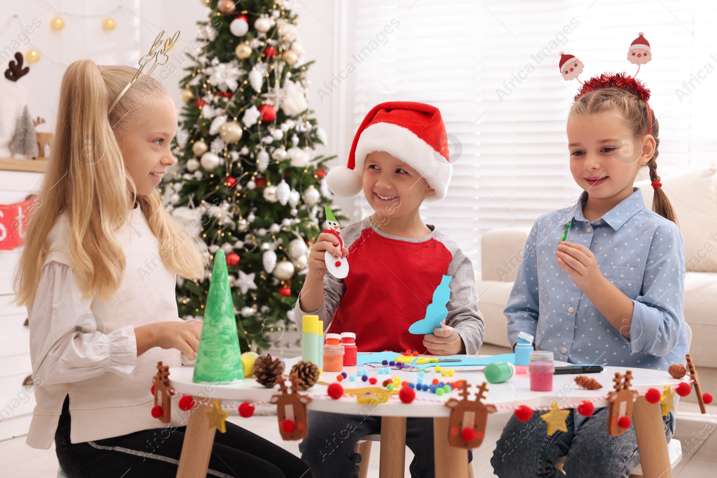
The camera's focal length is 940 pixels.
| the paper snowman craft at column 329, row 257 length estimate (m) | 0.17 |
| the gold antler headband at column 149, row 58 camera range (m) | 2.10 |
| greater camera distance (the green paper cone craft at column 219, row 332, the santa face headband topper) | santa face headband topper |
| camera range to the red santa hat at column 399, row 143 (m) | 2.33 |
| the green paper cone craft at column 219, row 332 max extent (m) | 0.25 |
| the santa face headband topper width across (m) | 0.19 |
